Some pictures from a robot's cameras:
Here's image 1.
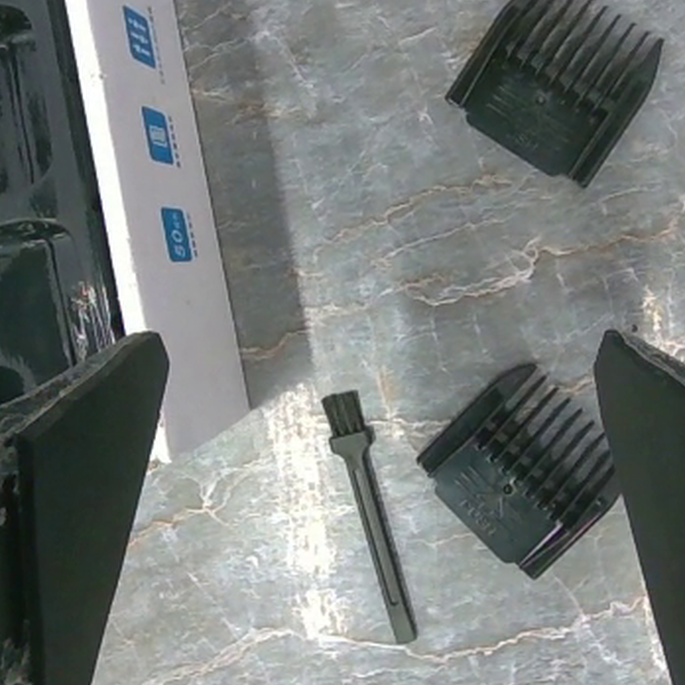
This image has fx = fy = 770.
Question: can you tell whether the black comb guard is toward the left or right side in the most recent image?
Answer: Right

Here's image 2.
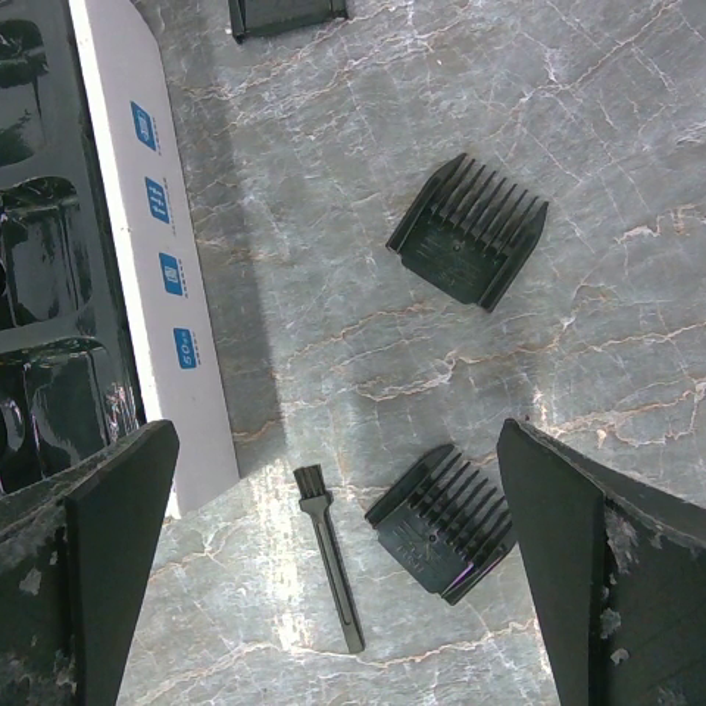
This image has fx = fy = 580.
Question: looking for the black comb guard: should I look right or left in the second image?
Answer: Right

